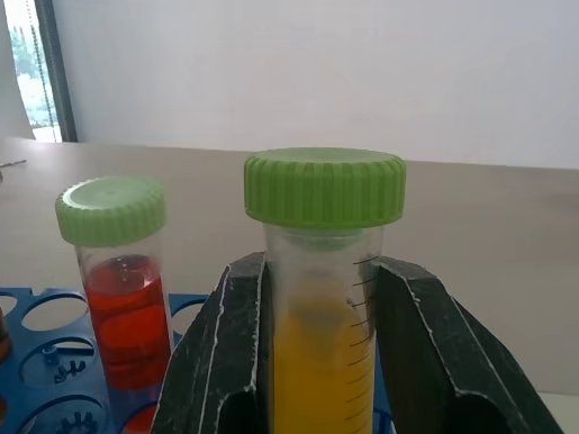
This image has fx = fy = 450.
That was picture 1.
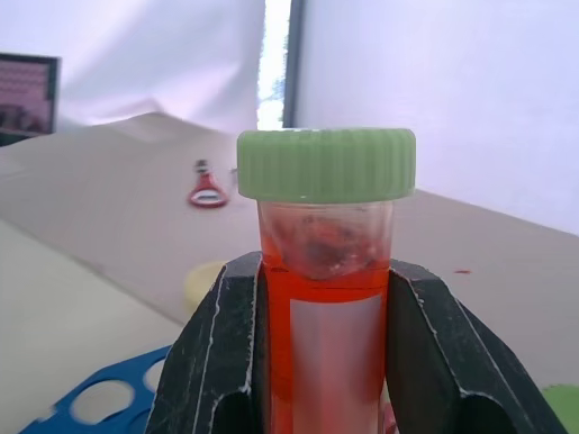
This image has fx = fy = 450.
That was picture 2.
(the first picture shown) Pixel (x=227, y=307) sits 7.4 centimetres from the camera.
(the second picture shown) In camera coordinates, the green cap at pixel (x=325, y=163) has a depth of 7.3 centimetres.
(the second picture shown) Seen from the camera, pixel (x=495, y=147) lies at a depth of 80.3 centimetres.
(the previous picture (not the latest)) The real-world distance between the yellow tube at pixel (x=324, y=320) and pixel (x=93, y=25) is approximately 94.1 centimetres.
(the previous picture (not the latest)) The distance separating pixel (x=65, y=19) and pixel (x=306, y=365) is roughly 97.4 centimetres.
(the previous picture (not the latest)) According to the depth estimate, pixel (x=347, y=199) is 7.9 centimetres from the camera.
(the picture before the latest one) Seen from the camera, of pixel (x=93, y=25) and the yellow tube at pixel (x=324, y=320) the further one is pixel (x=93, y=25).
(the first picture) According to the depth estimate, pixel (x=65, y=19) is 85.6 centimetres from the camera.
